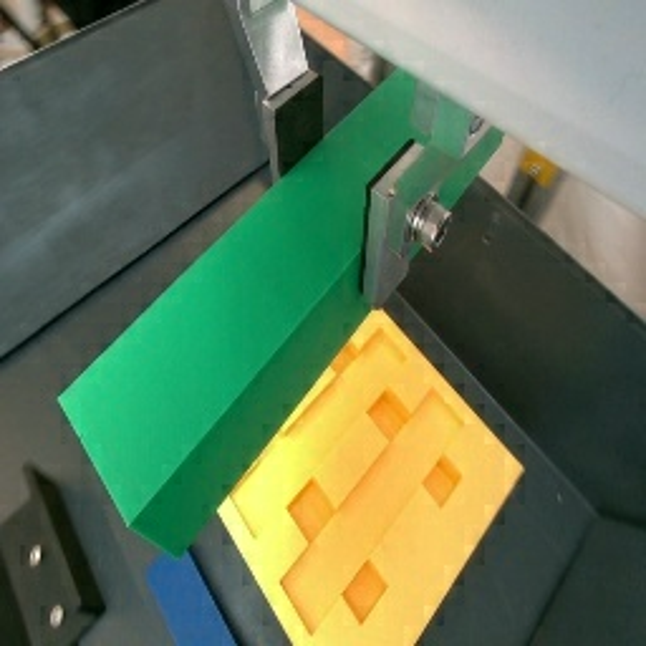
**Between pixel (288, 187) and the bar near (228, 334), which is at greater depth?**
pixel (288, 187)

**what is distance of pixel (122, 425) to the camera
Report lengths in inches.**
4.2 inches

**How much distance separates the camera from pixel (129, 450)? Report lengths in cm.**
10.3 centimeters

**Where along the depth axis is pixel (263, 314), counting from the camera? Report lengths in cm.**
12.2 centimeters

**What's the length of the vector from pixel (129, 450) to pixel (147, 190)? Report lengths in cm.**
48.3 centimeters

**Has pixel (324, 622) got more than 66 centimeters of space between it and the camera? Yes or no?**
no

